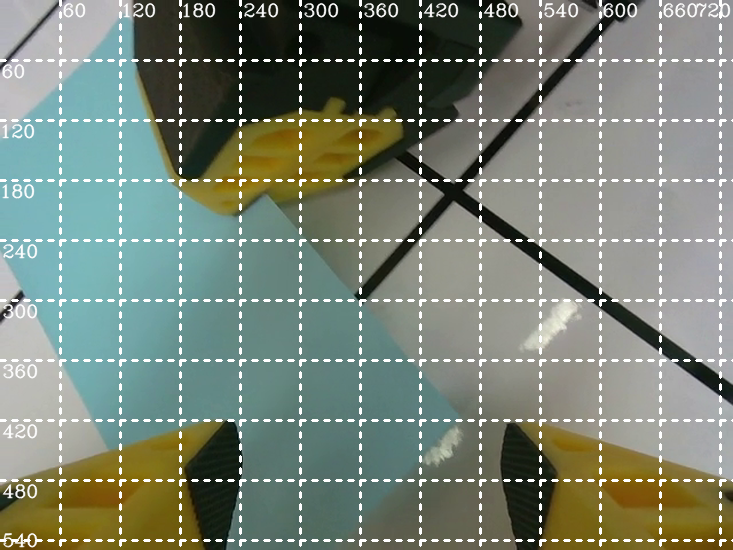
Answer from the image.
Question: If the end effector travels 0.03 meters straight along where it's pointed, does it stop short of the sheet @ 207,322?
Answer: yes

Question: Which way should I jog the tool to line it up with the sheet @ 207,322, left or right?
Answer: Pretty sure it's left.

